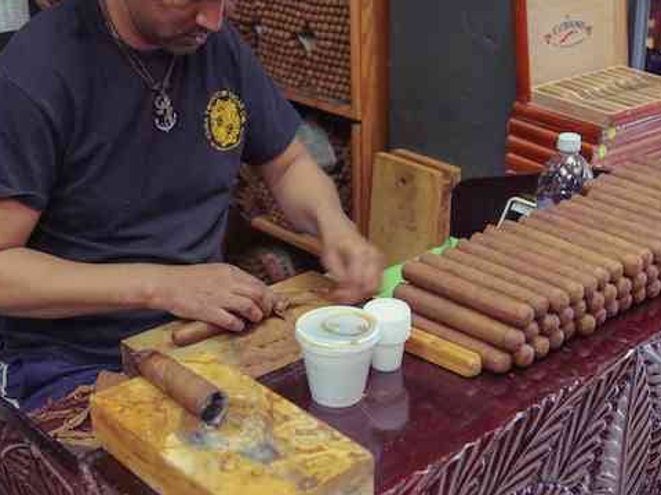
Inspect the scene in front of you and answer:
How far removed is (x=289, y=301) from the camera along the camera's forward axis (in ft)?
5.50

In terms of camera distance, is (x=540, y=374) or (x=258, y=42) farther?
(x=258, y=42)

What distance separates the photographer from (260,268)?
3.89m

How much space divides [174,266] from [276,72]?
1851 mm

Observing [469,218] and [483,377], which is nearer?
[483,377]

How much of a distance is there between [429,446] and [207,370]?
288 millimetres

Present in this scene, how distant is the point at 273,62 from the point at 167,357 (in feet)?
8.12

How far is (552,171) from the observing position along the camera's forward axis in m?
2.12

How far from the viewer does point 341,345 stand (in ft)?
4.15

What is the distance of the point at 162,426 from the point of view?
118 cm

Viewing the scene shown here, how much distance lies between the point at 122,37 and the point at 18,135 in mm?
275

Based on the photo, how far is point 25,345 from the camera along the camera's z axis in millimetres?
2065

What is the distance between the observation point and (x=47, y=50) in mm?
1869

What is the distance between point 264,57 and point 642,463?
252 centimetres

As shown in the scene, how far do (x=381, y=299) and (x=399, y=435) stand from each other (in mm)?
224

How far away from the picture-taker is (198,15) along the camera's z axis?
5.89 feet

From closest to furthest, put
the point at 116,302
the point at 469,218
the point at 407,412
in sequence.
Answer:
the point at 407,412 < the point at 116,302 < the point at 469,218

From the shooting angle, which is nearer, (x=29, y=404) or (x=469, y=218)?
(x=29, y=404)

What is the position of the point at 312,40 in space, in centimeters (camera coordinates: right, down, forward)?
(-6, -68, 346)

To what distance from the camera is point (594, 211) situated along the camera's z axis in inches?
67.4

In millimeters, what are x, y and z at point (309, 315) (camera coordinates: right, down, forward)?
(-27, 88, 1364)

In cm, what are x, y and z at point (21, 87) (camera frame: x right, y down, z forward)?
(-54, -28, 182)

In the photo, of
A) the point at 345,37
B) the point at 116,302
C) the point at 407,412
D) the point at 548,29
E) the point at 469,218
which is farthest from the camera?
the point at 345,37
